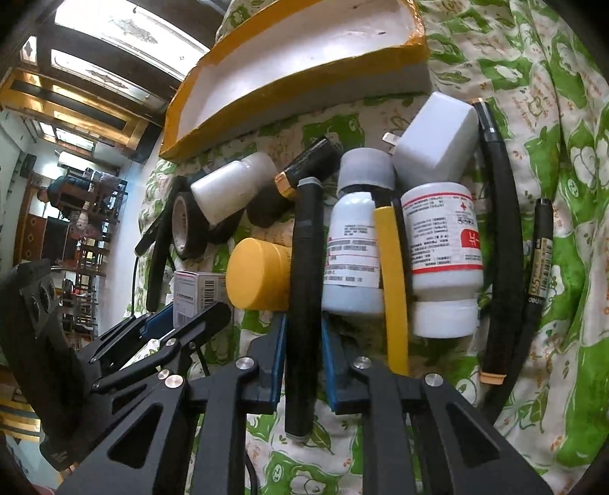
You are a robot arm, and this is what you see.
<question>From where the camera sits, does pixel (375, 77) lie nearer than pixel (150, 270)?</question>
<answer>yes</answer>
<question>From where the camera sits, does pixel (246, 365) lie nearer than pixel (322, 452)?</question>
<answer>yes</answer>
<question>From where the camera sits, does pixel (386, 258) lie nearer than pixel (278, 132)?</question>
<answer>yes</answer>
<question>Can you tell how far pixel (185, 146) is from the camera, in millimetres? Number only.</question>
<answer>201</answer>
